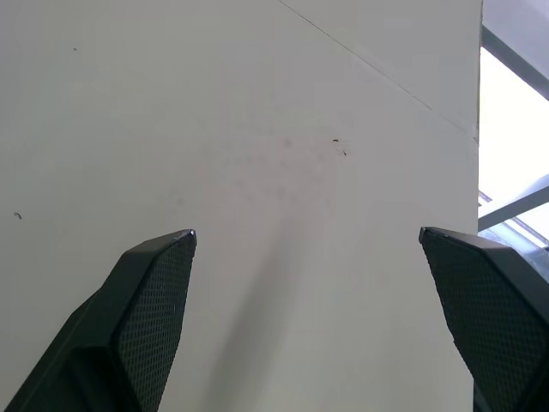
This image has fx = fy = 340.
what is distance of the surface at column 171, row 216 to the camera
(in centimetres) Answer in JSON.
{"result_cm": 16.1}
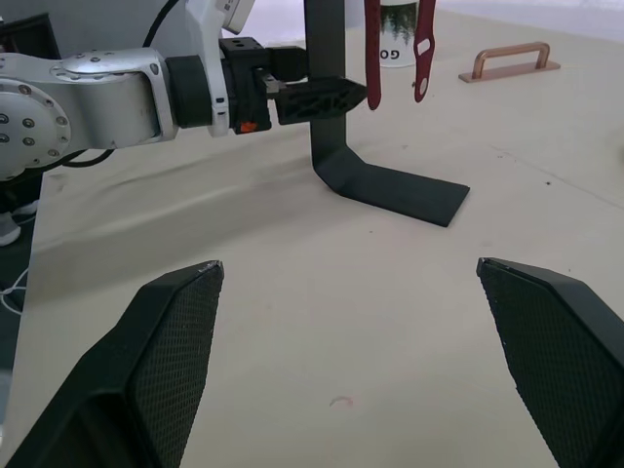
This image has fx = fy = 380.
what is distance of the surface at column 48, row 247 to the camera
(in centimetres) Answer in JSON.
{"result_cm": 28.8}
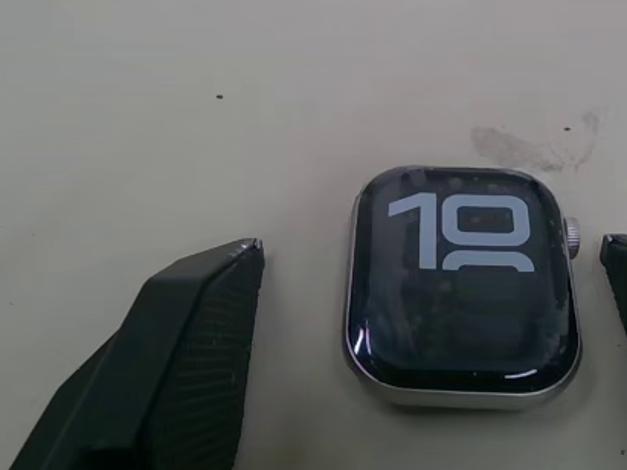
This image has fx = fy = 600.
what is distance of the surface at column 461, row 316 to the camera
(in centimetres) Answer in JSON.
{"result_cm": 8.8}
